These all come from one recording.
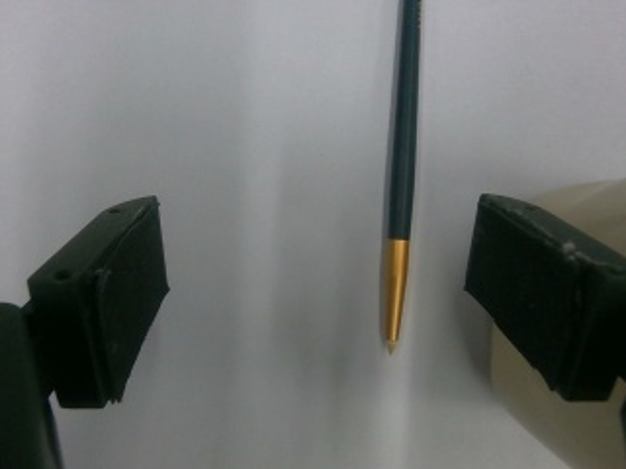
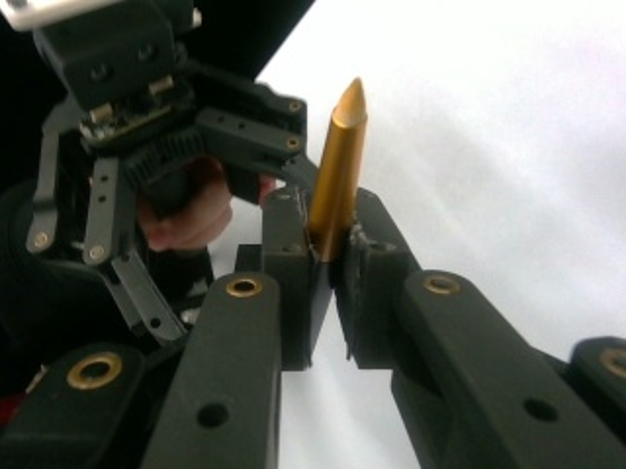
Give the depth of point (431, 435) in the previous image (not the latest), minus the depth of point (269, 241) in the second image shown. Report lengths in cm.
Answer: 7.0 cm.
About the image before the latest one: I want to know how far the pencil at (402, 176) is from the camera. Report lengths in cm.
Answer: 15.0 cm.
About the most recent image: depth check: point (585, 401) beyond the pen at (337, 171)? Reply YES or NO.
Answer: NO.
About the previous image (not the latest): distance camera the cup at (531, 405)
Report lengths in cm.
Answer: 13.3 cm.
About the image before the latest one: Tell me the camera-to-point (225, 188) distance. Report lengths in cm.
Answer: 14.7 cm.
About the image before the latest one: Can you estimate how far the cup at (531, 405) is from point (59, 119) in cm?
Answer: 17.9 cm.
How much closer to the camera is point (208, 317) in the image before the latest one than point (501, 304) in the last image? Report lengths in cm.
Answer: 2.4 cm.
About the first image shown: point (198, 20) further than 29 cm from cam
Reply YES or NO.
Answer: NO.
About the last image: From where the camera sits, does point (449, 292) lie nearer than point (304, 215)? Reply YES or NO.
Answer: YES.
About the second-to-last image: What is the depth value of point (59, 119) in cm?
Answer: 14.0 cm.
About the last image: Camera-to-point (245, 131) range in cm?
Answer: 17.3 cm.
